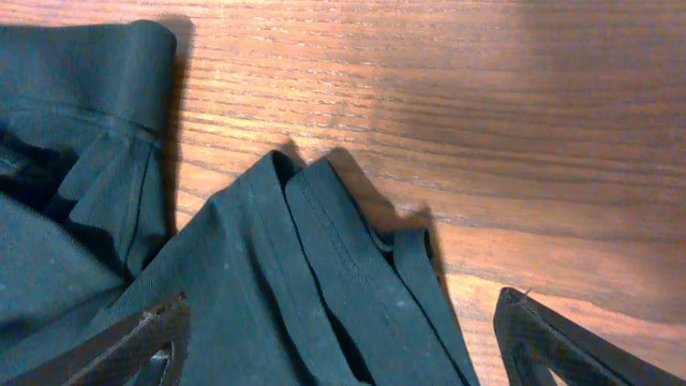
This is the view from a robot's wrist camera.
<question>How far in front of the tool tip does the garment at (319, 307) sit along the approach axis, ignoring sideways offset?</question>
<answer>7.4 centimeters.</answer>
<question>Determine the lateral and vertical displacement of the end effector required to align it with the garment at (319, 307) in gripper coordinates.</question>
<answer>1.1 centimeters left, 6.4 centimeters down.</answer>
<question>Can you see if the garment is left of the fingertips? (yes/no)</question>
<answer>Yes.</answer>
